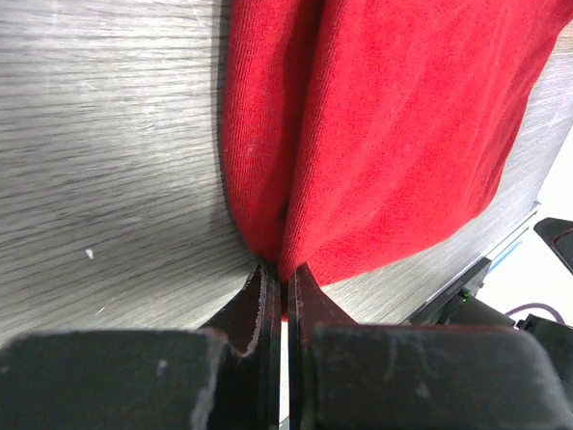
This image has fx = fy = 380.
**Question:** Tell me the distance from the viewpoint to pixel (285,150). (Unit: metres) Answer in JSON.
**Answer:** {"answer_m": 0.127}

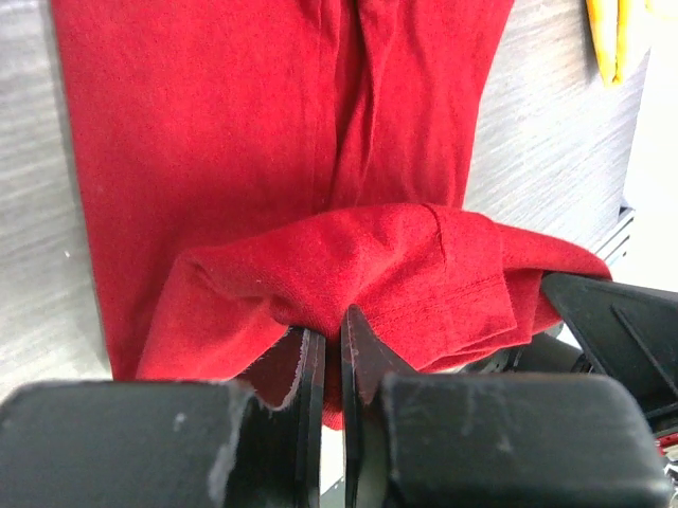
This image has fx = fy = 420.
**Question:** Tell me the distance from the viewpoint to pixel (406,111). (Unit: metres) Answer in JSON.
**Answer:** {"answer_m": 0.238}

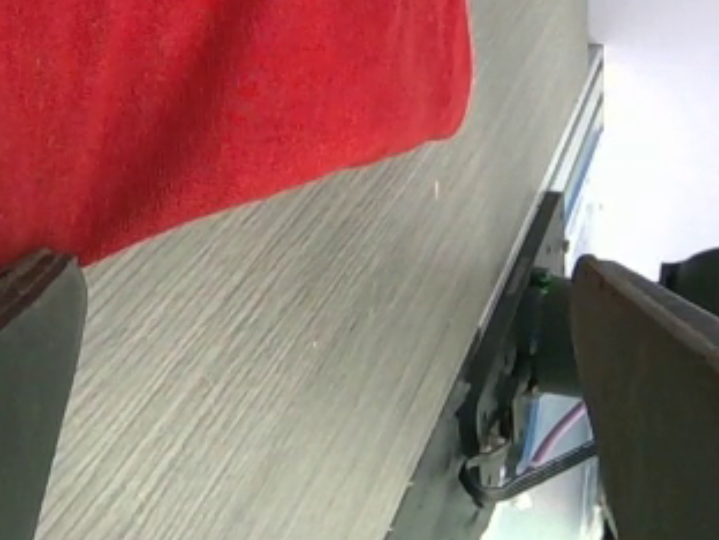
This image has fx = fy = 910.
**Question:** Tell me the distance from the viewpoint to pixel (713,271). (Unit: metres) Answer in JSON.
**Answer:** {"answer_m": 0.433}

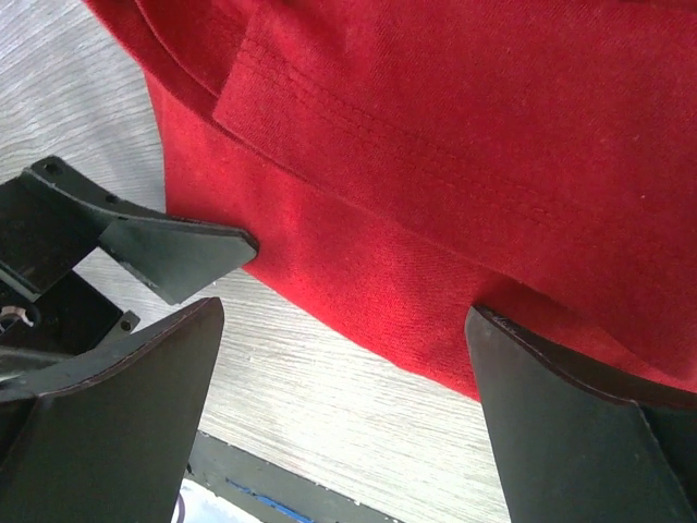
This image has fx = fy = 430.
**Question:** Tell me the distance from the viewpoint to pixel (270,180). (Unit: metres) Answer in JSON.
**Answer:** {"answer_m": 0.179}

